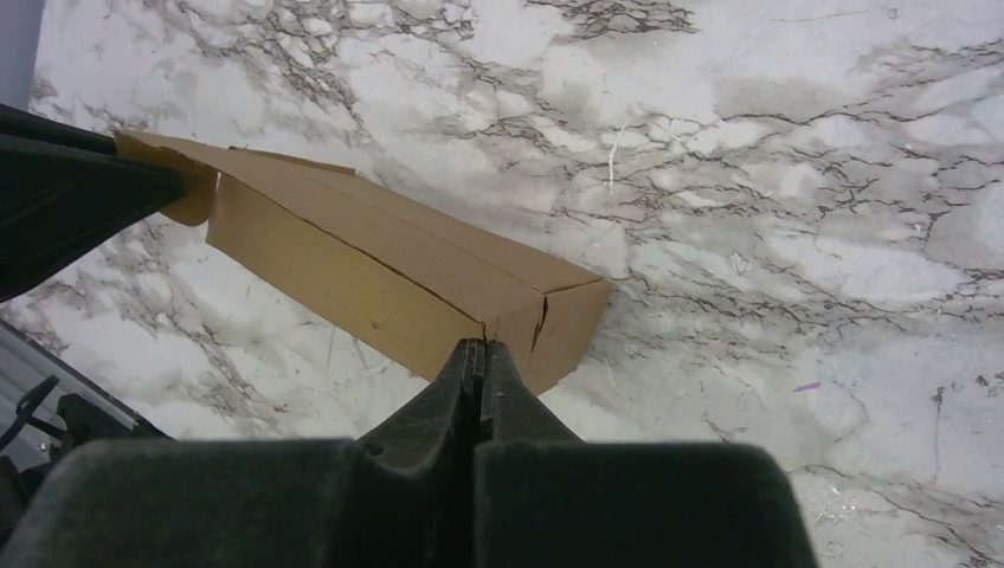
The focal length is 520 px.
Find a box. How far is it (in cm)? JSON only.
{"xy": [356, 266], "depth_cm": 20.4}
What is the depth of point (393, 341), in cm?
20.3
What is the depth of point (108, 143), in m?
0.21
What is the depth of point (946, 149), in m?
0.21
